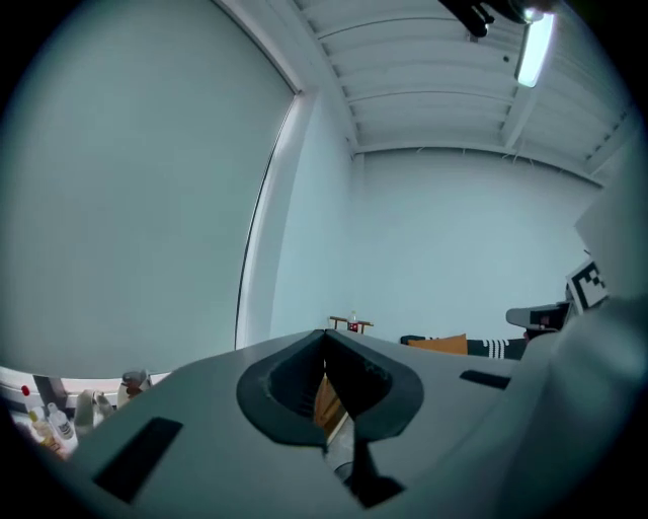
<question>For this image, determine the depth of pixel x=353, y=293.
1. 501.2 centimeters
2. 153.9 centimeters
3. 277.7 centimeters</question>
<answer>2. 153.9 centimeters</answer>
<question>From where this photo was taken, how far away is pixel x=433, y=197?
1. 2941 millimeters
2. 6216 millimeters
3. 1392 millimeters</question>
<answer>3. 1392 millimeters</answer>
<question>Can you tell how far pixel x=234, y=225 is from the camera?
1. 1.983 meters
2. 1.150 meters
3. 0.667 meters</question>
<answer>3. 0.667 meters</answer>
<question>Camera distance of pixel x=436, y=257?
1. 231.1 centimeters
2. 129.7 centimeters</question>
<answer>2. 129.7 centimeters</answer>
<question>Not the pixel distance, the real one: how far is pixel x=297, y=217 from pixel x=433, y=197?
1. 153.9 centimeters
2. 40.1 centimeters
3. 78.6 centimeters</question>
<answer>1. 153.9 centimeters</answer>
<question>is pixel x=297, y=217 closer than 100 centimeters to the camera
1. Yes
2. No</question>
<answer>1. Yes</answer>
